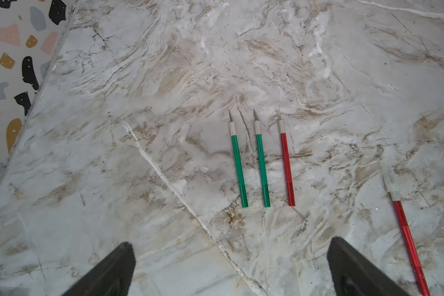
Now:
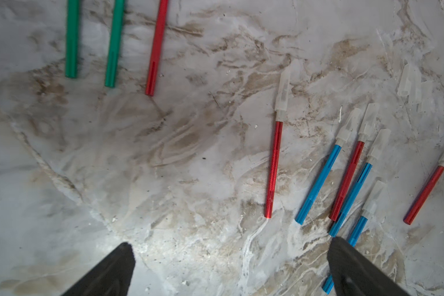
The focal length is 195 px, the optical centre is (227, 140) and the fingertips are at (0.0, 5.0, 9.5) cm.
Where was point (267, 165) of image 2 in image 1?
[401, 242]
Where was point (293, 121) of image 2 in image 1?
[408, 196]
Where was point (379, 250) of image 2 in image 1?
out of view
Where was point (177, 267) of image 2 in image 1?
out of view
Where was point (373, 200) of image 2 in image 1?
out of view
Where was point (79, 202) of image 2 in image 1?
out of view
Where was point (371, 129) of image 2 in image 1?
out of view
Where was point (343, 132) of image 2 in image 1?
out of view
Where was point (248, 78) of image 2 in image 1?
[354, 172]
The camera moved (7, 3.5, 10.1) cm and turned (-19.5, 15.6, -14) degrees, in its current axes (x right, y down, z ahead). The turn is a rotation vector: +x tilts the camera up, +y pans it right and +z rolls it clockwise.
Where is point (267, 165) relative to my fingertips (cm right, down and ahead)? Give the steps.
Same point in image 1: (401, 242)
Lens distortion: small, but non-square pixels can throw off triangulation
Depth ≈ 20.7 cm
Right of the camera ≈ 4.2 cm
Down from the camera ≈ 2.5 cm
Offset = (right, down, depth) - fingertips = (4.2, 2.5, 20.7) - (0.0, 5.0, 9.5) = (4.2, -2.5, 11.2) cm
Would closing now pinch that exact spot? no
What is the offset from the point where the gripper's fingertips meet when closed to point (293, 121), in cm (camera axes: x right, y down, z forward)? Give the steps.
Same point in image 1: (408, 196)
Lens distortion: small, but non-square pixels can throw off triangulation
Depth ≈ 21.6 cm
Right of the camera = (x - centre x) × depth / focal length = (293 - 227) × 21.6 / 195 = 7.3 cm
Down from the camera = (y - centre y) × depth / focal length = (121 - 140) × 21.6 / 195 = -2.1 cm
Offset = (right, down, depth) - fingertips = (7.3, -2.1, 21.6) - (0.0, 5.0, 9.5) = (7.3, -7.1, 12.1) cm
Would closing now pinch that exact spot? no
